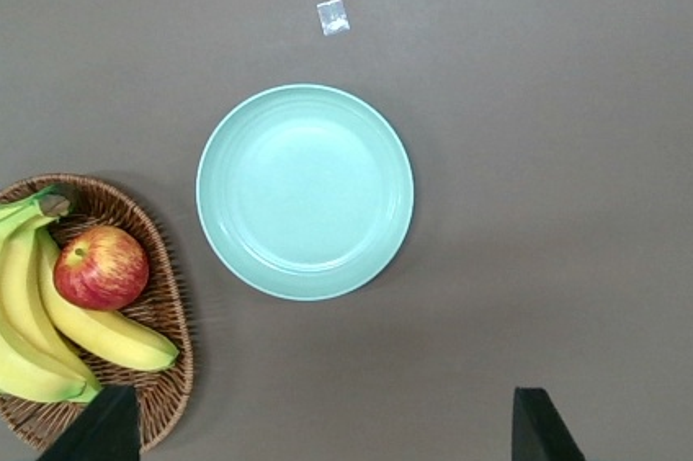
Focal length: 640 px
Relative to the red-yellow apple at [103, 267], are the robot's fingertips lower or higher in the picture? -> lower
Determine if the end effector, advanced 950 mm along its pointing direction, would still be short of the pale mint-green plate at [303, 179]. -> no
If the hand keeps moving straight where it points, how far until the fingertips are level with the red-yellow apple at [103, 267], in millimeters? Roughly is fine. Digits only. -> 378
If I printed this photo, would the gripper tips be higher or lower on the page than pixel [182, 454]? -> higher
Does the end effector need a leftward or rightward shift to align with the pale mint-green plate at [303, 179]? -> left
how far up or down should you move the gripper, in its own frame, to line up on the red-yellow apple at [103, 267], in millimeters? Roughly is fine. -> 63 down
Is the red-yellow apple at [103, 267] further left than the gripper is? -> yes
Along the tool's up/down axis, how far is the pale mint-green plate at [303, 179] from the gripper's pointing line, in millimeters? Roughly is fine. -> 7 up
